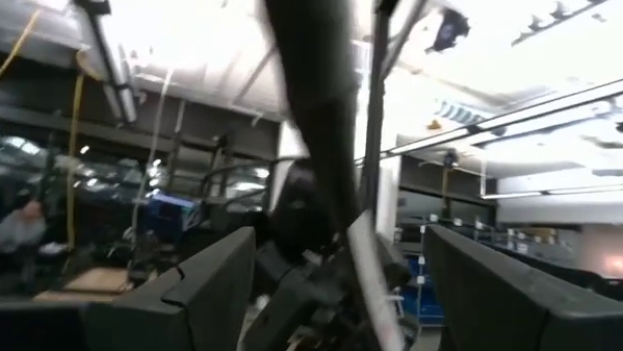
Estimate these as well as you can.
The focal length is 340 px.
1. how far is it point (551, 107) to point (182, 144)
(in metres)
4.17 m
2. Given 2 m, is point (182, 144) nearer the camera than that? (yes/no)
No
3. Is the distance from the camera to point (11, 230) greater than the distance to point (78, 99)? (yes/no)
No
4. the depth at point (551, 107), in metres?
2.67 m
